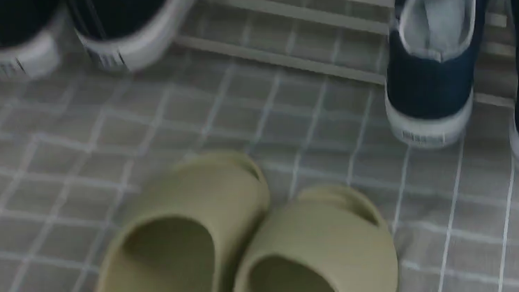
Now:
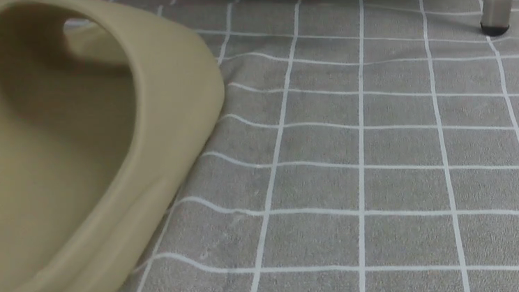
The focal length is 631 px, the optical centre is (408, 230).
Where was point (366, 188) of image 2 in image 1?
out of view
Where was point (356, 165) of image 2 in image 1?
out of view
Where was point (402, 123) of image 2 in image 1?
out of view
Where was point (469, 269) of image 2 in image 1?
out of view
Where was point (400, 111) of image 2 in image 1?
out of view
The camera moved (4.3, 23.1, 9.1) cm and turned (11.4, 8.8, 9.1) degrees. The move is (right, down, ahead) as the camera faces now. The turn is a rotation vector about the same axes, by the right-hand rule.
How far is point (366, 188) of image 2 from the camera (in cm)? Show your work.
In image 1: out of view, so can't triangulate
Estimated depth ≈ 34.5 cm
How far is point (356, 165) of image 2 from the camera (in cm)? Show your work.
In image 1: out of view, so can't triangulate
Estimated depth ≈ 36.1 cm
